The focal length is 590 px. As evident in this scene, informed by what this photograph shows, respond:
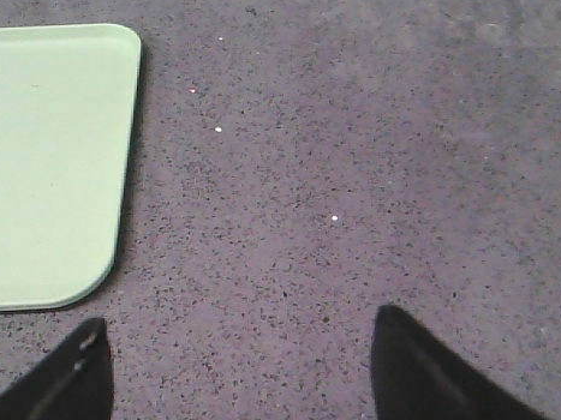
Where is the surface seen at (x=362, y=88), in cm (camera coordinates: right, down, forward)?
(6.1, -9.2, 45.0)

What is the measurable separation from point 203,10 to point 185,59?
71mm

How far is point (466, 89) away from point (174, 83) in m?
0.219

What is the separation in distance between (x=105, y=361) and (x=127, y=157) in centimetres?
30.4

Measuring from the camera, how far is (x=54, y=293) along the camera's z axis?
1.072ft

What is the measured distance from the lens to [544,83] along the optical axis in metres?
0.453

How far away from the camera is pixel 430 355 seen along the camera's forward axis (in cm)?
9.5

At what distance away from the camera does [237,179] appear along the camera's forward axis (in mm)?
391

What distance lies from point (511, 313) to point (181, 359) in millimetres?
178

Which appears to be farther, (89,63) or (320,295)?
(89,63)

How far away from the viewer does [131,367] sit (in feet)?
1.011

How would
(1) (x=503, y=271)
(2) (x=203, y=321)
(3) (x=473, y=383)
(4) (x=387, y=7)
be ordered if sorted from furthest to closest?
(4) (x=387, y=7)
(1) (x=503, y=271)
(2) (x=203, y=321)
(3) (x=473, y=383)

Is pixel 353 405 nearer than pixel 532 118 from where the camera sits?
Yes

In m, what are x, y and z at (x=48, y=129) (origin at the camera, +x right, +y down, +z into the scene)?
(-0.167, -0.058, 0.416)

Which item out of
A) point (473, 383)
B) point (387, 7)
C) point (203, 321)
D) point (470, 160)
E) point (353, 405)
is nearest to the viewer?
point (473, 383)

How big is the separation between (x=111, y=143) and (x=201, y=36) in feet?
0.460

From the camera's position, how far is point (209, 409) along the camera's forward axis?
0.295 m

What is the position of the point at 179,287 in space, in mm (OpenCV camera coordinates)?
(-58, 45, 339)

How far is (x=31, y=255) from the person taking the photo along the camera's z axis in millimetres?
348

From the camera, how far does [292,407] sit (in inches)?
11.71

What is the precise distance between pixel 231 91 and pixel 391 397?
368mm

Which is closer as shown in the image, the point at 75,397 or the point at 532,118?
the point at 75,397

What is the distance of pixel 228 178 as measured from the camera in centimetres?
39.2
